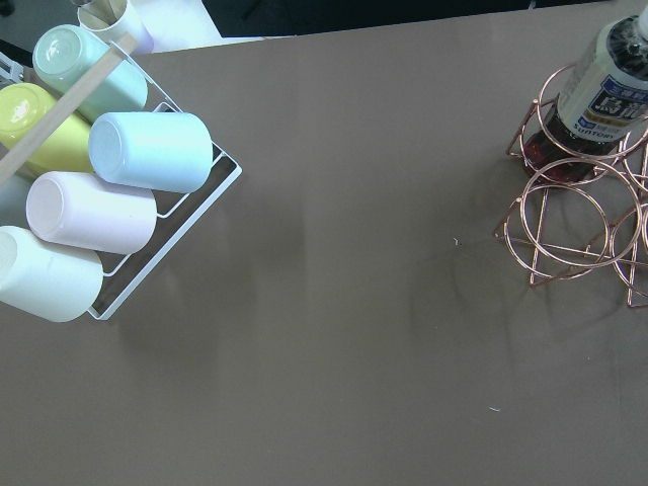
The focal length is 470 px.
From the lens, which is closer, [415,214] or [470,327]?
[470,327]

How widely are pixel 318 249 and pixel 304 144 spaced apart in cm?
12.3

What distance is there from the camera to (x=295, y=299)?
0.494 meters

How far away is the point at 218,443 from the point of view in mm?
474

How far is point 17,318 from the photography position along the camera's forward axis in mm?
538

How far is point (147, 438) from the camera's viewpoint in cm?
48.5

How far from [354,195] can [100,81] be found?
0.262 meters

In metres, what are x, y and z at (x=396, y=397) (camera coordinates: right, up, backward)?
(0.070, -0.147, -0.458)

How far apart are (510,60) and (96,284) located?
1.592ft

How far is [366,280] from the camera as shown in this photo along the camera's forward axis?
0.487 metres

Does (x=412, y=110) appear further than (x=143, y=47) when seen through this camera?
No

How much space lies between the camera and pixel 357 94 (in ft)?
1.755

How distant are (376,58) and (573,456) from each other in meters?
0.454

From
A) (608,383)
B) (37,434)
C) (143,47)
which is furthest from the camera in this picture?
(143,47)

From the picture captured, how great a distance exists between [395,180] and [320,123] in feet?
0.361

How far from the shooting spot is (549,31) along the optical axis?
0.516m

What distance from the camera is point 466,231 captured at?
48.3 cm

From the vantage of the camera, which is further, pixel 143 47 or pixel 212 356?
pixel 143 47

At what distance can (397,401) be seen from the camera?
45.7cm

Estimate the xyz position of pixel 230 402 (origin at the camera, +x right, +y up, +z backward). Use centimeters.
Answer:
(-9.6, -16.0, -48.1)

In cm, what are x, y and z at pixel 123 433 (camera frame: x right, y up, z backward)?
(-21.0, -19.6, -49.0)

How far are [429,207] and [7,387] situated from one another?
0.504 m

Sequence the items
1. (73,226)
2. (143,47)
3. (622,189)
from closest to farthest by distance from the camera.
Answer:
1. (73,226)
2. (622,189)
3. (143,47)
